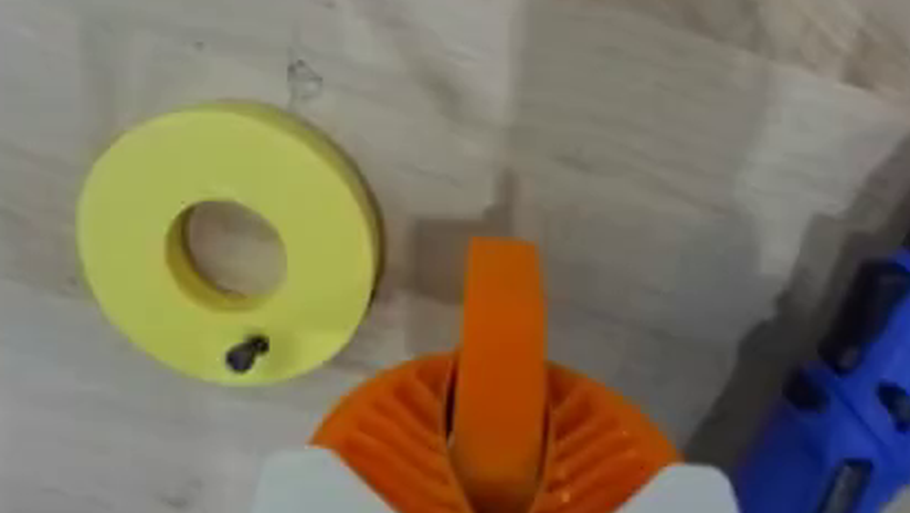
the yellow disc aperture needed (cm): 9.0
the small dark screw at (x=250, y=348) z distance from camera (cm): 24.9
depth at the yellow disc (cm): 22.9
